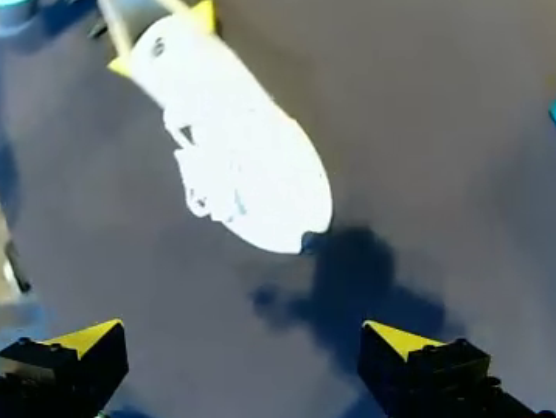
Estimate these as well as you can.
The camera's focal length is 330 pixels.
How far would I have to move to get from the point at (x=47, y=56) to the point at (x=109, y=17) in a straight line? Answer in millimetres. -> 248
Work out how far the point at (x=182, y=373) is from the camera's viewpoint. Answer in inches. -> 12.2
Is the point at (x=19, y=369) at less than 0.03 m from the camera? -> no
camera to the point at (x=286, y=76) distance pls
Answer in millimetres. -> 309
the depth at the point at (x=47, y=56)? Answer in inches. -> 14.5
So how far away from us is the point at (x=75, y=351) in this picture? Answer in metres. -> 0.073
